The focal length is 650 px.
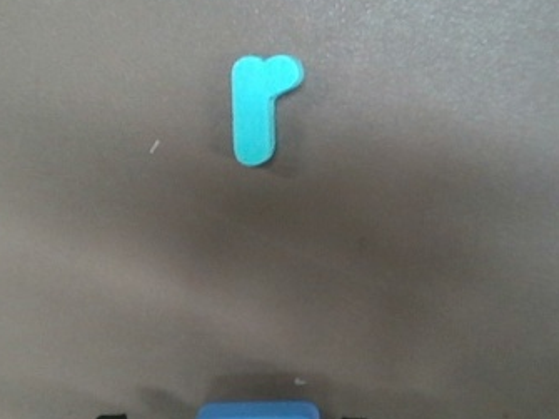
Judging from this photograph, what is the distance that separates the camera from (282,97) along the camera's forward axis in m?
0.16

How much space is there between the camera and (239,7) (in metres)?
0.16

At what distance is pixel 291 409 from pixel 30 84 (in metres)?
0.11

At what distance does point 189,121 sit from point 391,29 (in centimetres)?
5.4

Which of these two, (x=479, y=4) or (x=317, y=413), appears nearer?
(x=479, y=4)

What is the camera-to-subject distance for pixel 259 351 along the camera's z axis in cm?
17.1

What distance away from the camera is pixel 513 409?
0.537 ft

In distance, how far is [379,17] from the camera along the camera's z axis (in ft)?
0.50

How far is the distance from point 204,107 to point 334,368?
75mm

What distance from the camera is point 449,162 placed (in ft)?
0.51

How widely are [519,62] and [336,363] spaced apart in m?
0.09

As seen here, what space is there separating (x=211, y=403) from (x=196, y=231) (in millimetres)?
48

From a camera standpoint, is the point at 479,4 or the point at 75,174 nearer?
the point at 479,4

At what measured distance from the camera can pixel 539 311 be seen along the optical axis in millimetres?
159

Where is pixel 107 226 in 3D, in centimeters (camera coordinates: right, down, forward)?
(-4.6, 0.4, 17.1)

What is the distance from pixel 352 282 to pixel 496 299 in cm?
3.6

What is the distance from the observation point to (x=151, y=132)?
165 mm

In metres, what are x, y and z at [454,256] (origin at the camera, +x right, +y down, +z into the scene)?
(0.043, 0.012, 0.159)

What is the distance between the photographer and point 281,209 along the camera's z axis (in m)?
0.16

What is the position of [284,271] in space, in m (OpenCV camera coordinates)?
(0.001, 0.016, 0.166)
